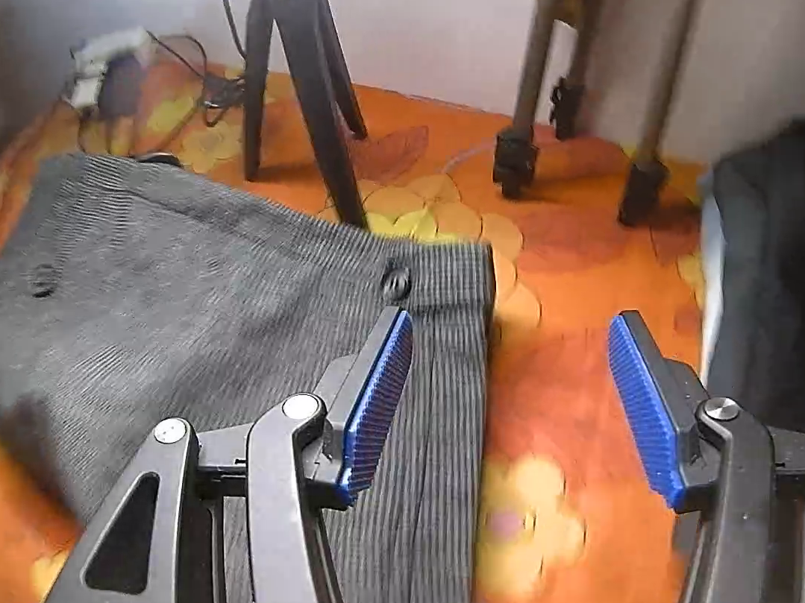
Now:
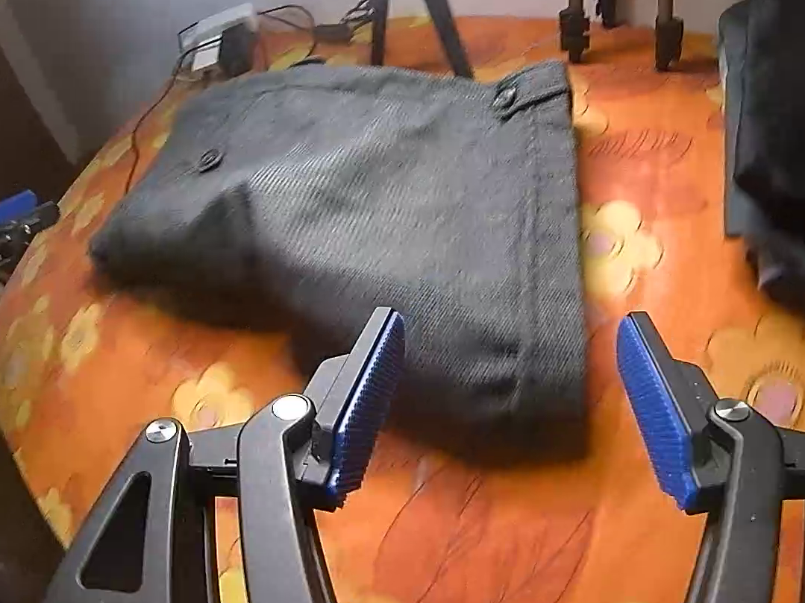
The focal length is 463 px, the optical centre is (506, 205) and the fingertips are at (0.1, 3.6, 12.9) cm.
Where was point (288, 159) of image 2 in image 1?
[117, 318]
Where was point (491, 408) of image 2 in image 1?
out of view
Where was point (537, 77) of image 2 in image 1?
[443, 271]
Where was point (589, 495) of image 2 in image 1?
out of view
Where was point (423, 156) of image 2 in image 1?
[274, 366]
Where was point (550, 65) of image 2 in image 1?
[466, 253]
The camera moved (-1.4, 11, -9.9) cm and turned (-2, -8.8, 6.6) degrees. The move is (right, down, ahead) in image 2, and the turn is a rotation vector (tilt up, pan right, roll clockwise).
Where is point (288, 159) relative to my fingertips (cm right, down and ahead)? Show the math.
Match in image 1: (117, 318)
Lens distortion: too large to triangulate
Depth ≈ 28.7 cm
Right of the camera ≈ -14.7 cm
Down from the camera ≈ -3.1 cm
Offset = (right, down, depth) - fingertips = (-14.7, -3.1, 28.7) - (0.1, 3.6, 12.9) = (-14.8, -6.7, 15.8) cm
Is that point where the fingertips would close? no
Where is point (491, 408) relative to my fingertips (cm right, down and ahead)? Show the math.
Match in image 1: out of view, so can't triangulate
Depth ≈ 18.6 cm
Right of the camera ≈ -0.6 cm
Down from the camera ≈ 8.8 cm
Offset = (right, down, depth) - fingertips = (-0.6, 8.8, 18.6) - (0.1, 3.6, 12.9) = (-0.7, 5.2, 5.7) cm
Is that point where the fingertips would close? no
